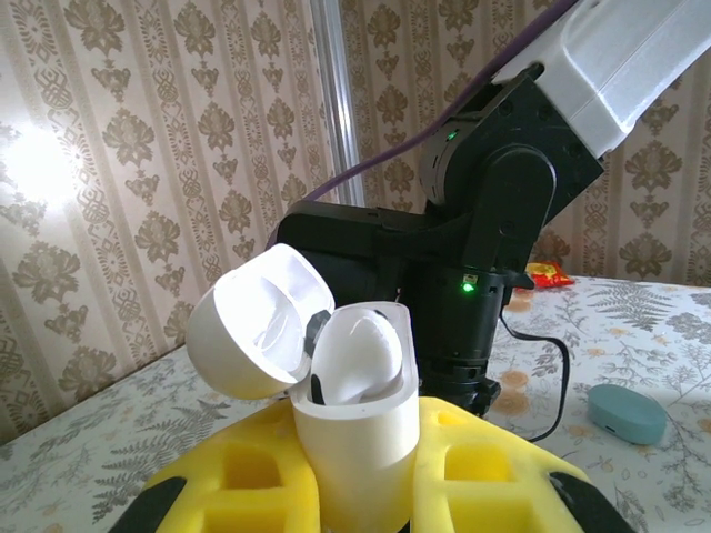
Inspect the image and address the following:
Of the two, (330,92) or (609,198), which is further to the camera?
(330,92)

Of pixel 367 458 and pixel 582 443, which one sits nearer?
pixel 367 458

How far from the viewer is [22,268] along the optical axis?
478mm

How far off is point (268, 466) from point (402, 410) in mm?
23

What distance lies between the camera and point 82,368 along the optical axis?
0.535 m

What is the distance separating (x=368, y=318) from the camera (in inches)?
2.89

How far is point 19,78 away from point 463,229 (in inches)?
20.75

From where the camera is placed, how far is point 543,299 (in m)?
0.619

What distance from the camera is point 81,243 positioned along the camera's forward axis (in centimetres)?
52.5

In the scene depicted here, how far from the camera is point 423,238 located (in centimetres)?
21.0

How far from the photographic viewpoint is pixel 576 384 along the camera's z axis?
1.413 ft

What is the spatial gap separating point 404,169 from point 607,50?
674mm

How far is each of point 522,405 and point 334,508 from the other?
0.391 metres

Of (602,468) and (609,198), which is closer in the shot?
(602,468)

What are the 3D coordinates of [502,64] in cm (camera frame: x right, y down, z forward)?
(7.4, -10.4, 22.2)

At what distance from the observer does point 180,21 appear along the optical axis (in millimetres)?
605

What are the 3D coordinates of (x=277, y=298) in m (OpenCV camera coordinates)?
(-0.015, 0.006, 0.078)

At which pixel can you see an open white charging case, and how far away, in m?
[358,428], 0.062 m
